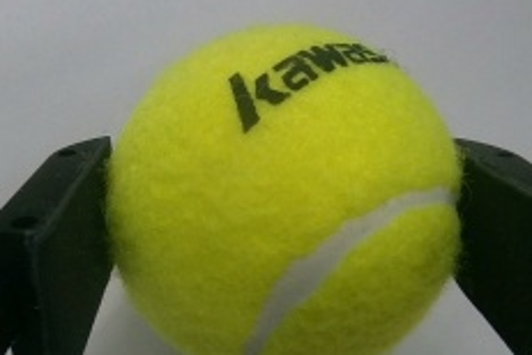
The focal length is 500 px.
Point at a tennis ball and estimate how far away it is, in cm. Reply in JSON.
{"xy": [284, 176], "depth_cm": 6.1}
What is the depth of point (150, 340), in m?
0.133
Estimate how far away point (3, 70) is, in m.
0.162
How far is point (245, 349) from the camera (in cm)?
7.1
